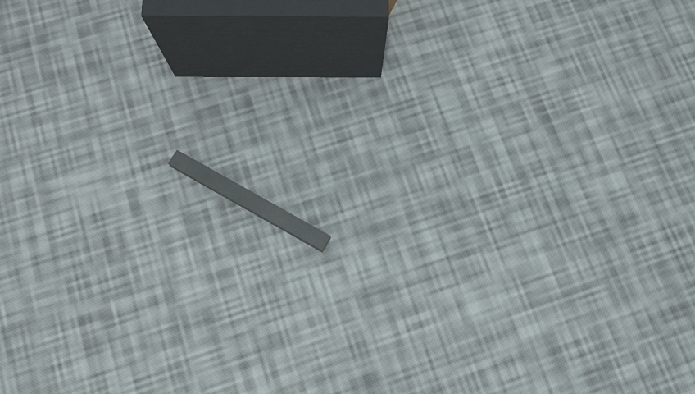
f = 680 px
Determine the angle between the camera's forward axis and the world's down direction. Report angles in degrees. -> 15
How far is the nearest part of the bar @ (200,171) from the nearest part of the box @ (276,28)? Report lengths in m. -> 0.07
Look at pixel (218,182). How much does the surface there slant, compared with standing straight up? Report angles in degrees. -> 90
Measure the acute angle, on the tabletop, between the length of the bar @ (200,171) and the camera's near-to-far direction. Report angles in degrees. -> 62
